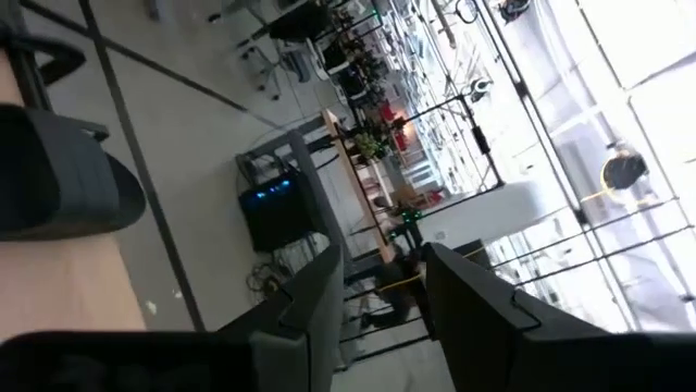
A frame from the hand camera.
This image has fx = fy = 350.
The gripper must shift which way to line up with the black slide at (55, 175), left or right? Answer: left
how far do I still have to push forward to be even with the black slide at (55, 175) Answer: 13.8 centimeters
